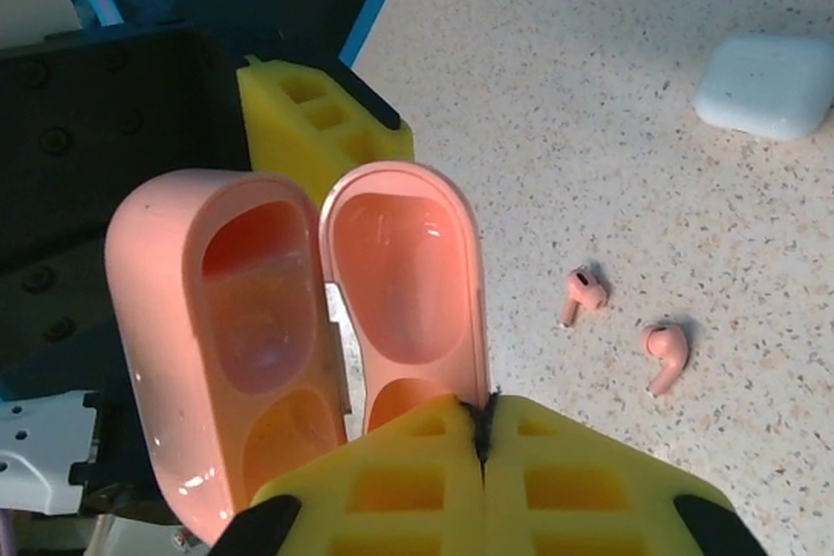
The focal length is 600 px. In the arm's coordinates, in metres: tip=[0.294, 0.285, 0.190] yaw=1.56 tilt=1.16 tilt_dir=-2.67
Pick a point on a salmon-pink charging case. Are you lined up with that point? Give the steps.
Salmon-pink charging case: pixel (398, 278)
Where the gripper would land, going straight down: (485, 429)
Gap right in the picture ≈ 0.004 m
Gap up in the picture ≈ 0.018 m
Picture right, in the arm's axes = (cos(yaw), sin(yaw)) = (cos(1.56), sin(1.56)) = (0.011, 1.000)
Picture up, in the arm's axes = (-sin(yaw), cos(yaw)) = (-1.000, 0.011)
Move = gap right × picture right + gap up × picture up = 0.004 × (0.011, 1.000) + 0.018 × (-1.000, 0.011) = (-0.018, 0.004) m
Target = tip + move = (0.294, 0.285) + (-0.018, 0.004) = (0.276, 0.289) m
Length of the move = √((-0.018)² + 0.004²) = 0.018 m
Lined up (within 0.02 m)? 0.018 < 0.02, so yes
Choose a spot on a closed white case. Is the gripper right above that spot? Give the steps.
Closed white case: pixel (770, 83)
Where the gripper would land, going straight down: (485, 429)
Gap right in the picture ≈ 0.012 m
Gap up in the picture ≈ 0.150 m
Picture right, in the arm's axes = (cos(yaw), sin(yaw)) = (cos(1.56), sin(1.56)) = (0.011, 1.000)
Picture up, in the arm's axes = (-sin(yaw), cos(yaw)) = (-1.000, 0.011)
Move = gap right × picture right + gap up × picture up = 0.012 × (0.011, 1.000) + 0.150 × (-1.000, 0.011) = (-0.150, 0.014) m
Target = tip + move = (0.294, 0.285) + (-0.150, 0.014) = (0.144, 0.299) m
Length of the move = √((-0.150)² + 0.014²) = 0.151 m
Lined up (within 0.02 m)? 0.151 ≥ 0.02, so no
